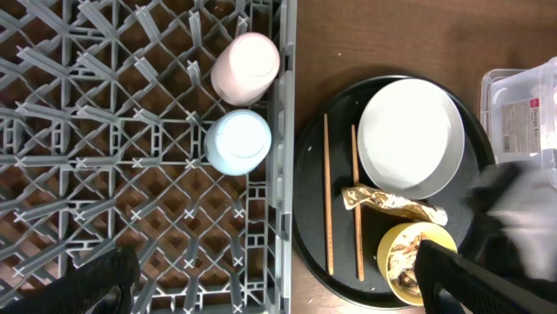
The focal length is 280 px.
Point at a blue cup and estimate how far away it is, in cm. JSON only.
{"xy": [238, 142], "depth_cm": 28.0}
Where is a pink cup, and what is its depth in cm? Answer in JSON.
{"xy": [246, 67], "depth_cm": 30.0}
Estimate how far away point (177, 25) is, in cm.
37.6
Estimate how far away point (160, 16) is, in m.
0.375
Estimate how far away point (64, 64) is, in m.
0.345
